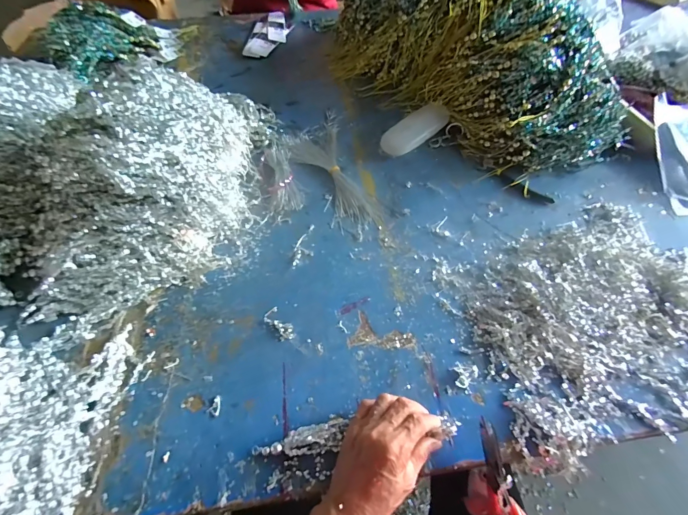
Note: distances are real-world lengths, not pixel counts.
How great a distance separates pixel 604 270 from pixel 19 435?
2.310 feet

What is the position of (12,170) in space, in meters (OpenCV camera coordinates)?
(-0.532, -0.141, 0.552)

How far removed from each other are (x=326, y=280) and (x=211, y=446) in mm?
241

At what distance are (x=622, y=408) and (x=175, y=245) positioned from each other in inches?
23.35

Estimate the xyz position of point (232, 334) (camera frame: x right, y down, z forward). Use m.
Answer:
(-0.147, 0.102, 0.452)

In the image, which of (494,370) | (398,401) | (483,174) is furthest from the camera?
(483,174)

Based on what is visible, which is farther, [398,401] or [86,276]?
[86,276]

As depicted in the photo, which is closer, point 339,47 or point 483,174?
point 483,174

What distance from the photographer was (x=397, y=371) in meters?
0.419

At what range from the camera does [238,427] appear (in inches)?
15.16

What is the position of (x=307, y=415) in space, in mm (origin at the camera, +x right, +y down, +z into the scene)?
(-42, 180, 393)

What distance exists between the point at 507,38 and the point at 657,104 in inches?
11.06

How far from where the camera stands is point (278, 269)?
0.508 m

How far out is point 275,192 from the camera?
58.4 centimetres

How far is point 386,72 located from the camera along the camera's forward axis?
2.540ft

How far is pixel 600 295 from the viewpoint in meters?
0.448

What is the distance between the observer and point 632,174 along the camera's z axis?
595mm

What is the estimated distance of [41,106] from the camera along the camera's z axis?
2.012 feet

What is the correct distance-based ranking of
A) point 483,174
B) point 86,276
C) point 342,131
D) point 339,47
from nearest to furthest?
point 86,276, point 483,174, point 342,131, point 339,47

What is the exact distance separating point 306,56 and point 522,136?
58.7cm

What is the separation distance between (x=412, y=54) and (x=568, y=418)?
704mm

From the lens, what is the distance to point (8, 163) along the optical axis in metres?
0.550

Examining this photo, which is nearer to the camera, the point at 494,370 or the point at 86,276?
the point at 494,370
